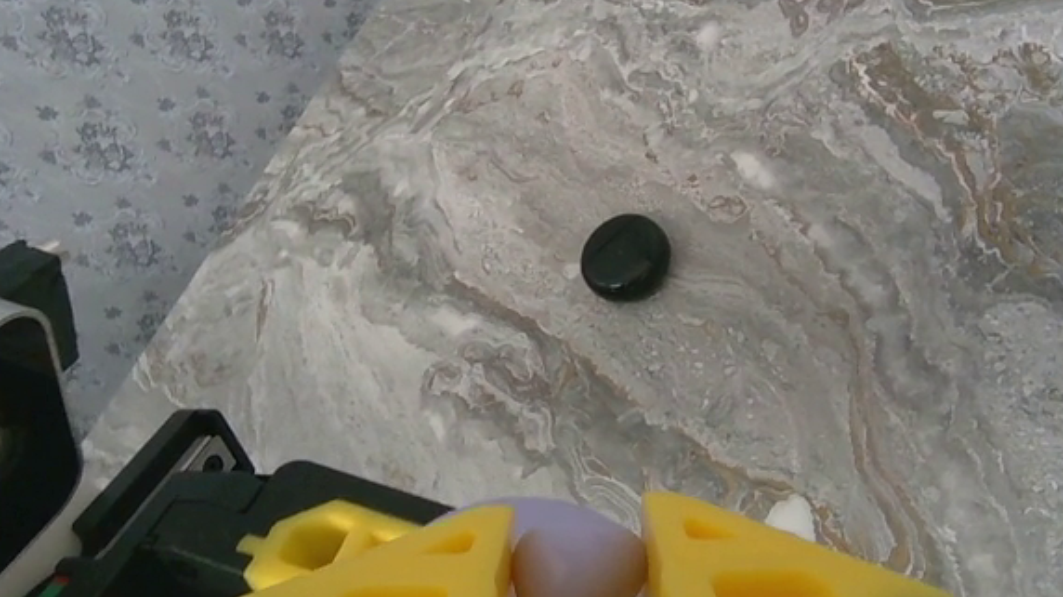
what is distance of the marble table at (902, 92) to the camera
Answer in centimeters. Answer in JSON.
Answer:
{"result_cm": 36.7}
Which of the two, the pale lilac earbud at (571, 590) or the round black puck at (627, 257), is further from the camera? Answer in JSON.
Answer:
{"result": "round black puck"}
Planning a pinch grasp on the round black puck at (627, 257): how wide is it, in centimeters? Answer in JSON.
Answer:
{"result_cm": 4.8}
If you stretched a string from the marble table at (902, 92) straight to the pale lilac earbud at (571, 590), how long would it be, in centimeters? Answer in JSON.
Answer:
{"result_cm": 35.4}
